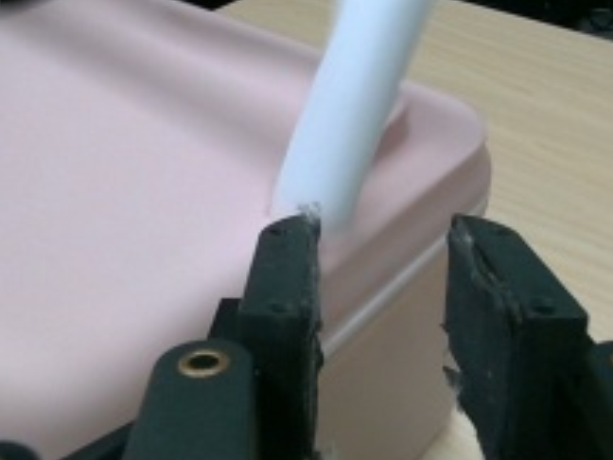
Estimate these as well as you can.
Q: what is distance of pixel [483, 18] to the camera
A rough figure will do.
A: 553 millimeters
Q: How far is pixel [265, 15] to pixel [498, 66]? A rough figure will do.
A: 242 millimeters
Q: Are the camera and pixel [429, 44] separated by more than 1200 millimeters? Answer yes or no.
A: no
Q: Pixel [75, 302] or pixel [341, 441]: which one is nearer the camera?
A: pixel [75, 302]
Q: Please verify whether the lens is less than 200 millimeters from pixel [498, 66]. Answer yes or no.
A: no
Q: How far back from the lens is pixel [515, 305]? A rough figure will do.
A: 74 millimeters
